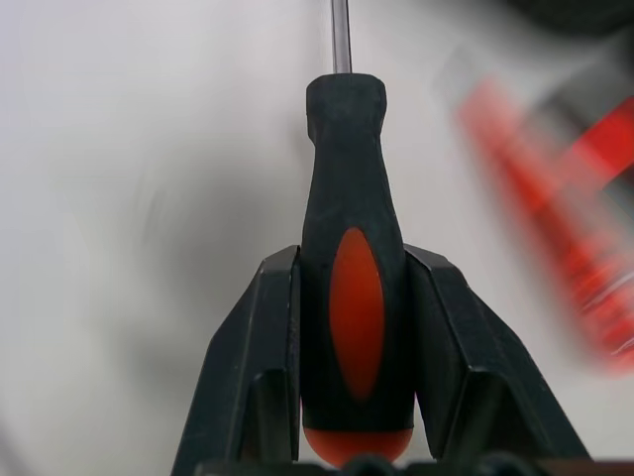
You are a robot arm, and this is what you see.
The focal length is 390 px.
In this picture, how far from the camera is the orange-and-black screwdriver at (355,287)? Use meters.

Its depth is about 0.076 meters.

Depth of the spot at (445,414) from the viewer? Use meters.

The spot at (445,414) sits about 0.064 meters away.

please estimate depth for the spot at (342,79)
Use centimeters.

10.1 centimeters or so.

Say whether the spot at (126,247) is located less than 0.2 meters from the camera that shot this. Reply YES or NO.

YES

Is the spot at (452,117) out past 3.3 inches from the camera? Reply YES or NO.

YES

